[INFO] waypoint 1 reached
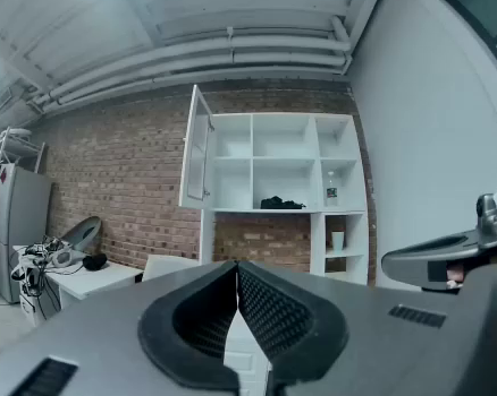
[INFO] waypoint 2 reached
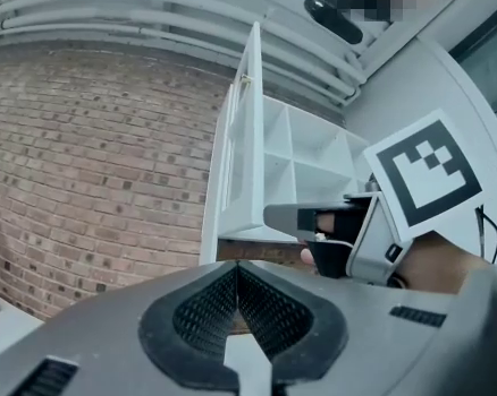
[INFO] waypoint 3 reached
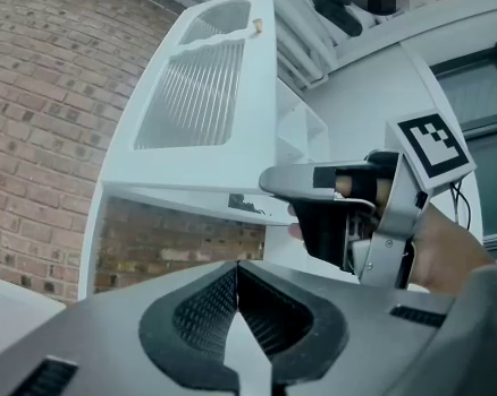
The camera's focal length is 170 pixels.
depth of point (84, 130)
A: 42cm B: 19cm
A: 42cm
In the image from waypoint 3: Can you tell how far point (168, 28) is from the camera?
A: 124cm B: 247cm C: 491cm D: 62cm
D: 62cm
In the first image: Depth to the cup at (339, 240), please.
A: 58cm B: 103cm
B: 103cm
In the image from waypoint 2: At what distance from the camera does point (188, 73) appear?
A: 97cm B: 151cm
A: 97cm
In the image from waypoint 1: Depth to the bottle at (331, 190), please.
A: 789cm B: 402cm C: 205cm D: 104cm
D: 104cm
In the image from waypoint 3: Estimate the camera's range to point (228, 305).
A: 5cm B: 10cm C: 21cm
B: 10cm
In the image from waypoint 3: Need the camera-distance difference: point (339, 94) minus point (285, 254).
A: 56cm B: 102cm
A: 56cm
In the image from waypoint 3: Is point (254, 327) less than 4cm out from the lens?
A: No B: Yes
A: No
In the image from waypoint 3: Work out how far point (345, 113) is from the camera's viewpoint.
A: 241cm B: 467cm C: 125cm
C: 125cm
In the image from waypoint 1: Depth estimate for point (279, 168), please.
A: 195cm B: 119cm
B: 119cm
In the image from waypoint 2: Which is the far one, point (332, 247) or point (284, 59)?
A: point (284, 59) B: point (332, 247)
A: point (284, 59)
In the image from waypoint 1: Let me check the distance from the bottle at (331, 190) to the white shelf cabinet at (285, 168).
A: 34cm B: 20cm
A: 34cm
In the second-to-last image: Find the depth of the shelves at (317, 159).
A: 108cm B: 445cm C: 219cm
A: 108cm
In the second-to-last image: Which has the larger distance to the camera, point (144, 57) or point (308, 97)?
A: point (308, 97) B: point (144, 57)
A: point (308, 97)
